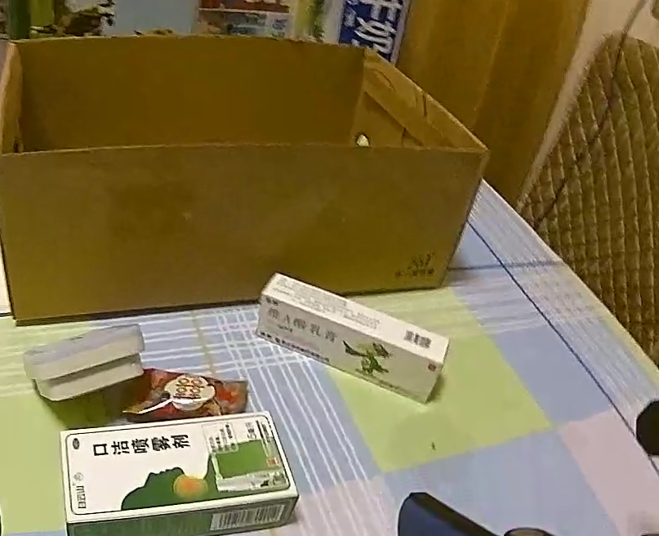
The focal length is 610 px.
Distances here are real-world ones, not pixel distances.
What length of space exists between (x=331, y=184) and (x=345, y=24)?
16.58 inches

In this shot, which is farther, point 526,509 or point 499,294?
point 499,294

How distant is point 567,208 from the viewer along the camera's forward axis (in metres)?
1.027

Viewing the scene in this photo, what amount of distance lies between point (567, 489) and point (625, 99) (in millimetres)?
770

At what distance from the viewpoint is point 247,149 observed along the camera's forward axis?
0.347m

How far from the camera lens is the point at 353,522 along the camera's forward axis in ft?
1.015

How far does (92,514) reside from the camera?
9.59 inches

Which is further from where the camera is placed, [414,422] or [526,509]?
[414,422]

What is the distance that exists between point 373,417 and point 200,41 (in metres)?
0.344

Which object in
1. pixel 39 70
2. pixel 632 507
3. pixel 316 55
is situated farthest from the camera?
pixel 316 55

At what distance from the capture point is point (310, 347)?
0.400m

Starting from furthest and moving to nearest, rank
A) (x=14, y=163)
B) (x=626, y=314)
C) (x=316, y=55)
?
(x=626, y=314)
(x=316, y=55)
(x=14, y=163)

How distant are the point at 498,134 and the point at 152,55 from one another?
776 mm

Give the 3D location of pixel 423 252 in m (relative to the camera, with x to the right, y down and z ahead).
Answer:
(0.072, -0.012, 0.464)

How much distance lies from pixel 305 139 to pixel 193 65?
0.466ft

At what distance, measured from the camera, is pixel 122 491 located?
257mm

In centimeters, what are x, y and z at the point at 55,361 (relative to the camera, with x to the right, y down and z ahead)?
(-13.9, 4.6, 28.5)

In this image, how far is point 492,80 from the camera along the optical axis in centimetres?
101.6

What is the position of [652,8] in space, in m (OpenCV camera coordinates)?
(0.573, -0.452, 0.874)

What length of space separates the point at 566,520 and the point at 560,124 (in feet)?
2.997

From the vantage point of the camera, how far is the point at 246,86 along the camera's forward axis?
0.543 meters

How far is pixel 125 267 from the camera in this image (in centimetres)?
36.9

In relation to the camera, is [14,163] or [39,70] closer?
[14,163]
